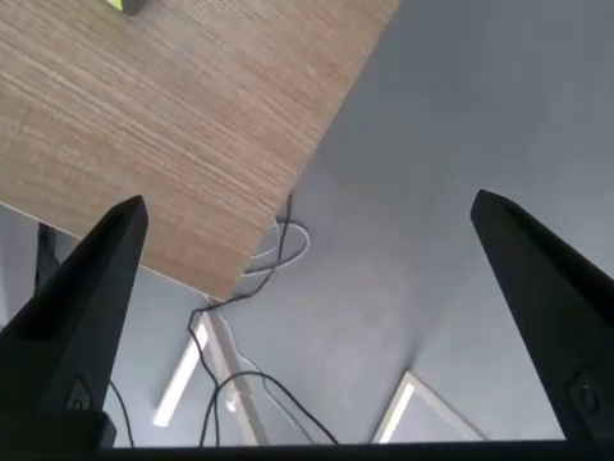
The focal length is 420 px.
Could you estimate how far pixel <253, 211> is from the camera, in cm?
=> 28.2 cm
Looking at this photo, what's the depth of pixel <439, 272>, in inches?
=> 53.5 in
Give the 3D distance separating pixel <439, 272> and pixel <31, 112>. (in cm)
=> 129.1 cm
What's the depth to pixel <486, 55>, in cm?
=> 124.8 cm
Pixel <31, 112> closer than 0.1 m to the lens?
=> no
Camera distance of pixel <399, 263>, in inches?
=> 50.9 in
